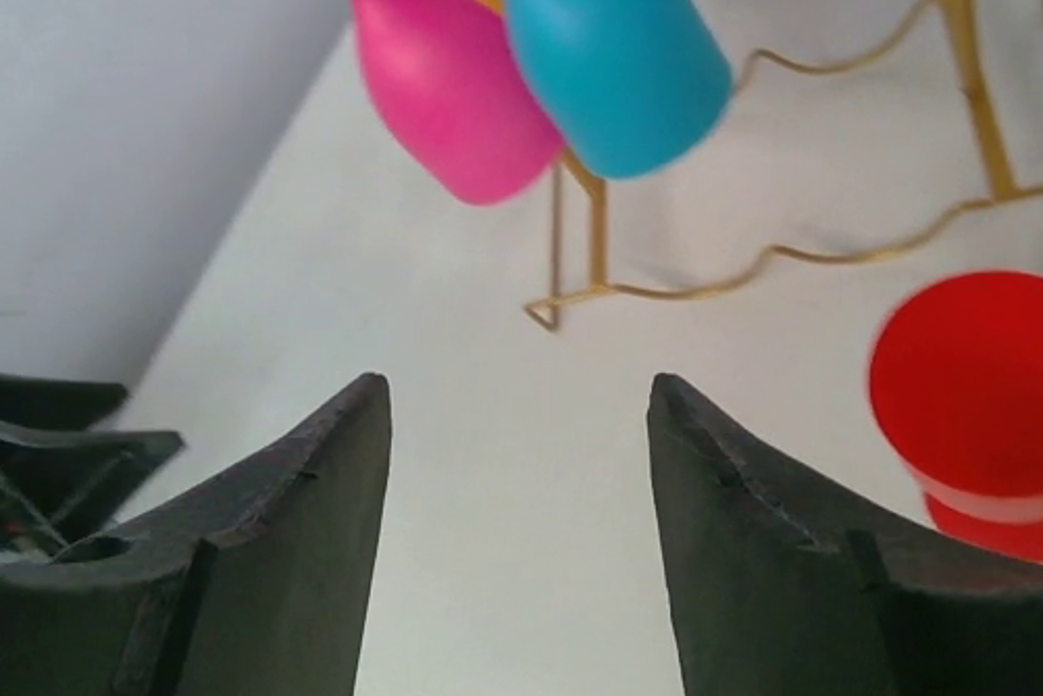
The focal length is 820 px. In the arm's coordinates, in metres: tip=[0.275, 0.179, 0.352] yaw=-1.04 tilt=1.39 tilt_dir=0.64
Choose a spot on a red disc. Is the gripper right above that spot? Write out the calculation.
Red disc: at (1004, 380)
Going straight down, the gripper lands at: (850, 589)
Error right in the picture ≈ 0.086 m
Error up in the picture ≈ 0.048 m
Picture right, in the arm's axes = (cos(yaw), sin(yaw)) = (cos(-1.04), sin(-1.04)) = (0.506, -0.862)
Picture up, in the arm's axes = (-sin(yaw), cos(yaw)) = (0.862, 0.506)
Move = error right × picture right + error up × picture up = 0.086 × (0.506, -0.862) + 0.048 × (0.862, 0.506) = (0.085, -0.050) m
New position = tip + move = (0.275, 0.179) + (0.085, -0.050) = (0.360, 0.129) m
Length of the move = √(0.085² + (-0.050)²) = 0.099 m
Lined up (within 0.02 m)? 0.099 ≥ 0.02, so no
